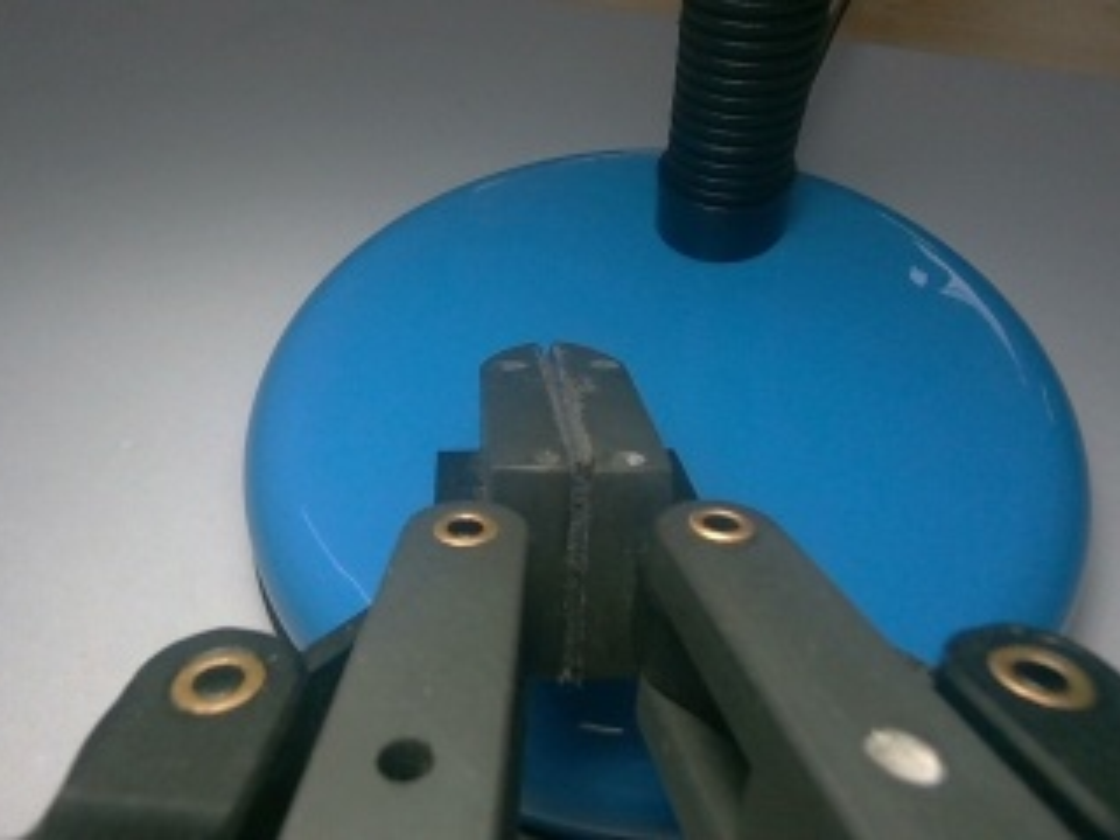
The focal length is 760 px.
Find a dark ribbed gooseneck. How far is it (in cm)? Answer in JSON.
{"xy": [754, 43], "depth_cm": 11.4}
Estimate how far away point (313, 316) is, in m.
0.142
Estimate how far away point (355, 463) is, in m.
0.120
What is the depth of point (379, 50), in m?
0.267
